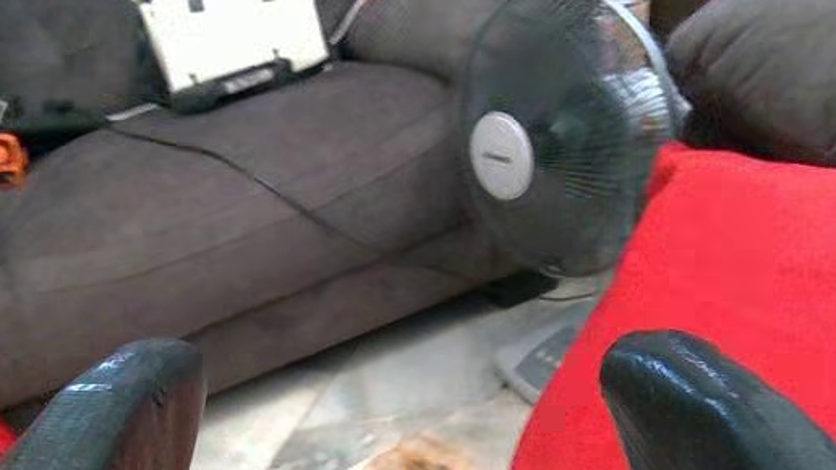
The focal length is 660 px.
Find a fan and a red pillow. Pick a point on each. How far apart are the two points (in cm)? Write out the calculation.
Fan: at (572, 107), depth ≈ 70.8 cm
Red pillow: at (752, 255), depth ≈ 45.4 cm
Difference in the image plane ≈ 18.9 cm
Depth difference = 70.8 - 45.4 = 25.4 cm
Total distance = √(difference in the image plane² + depth difference²) = √(18.9² + 25.4²) = 31.7 cm
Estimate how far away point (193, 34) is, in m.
1.109
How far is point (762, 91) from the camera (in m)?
0.494
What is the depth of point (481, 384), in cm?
106.9
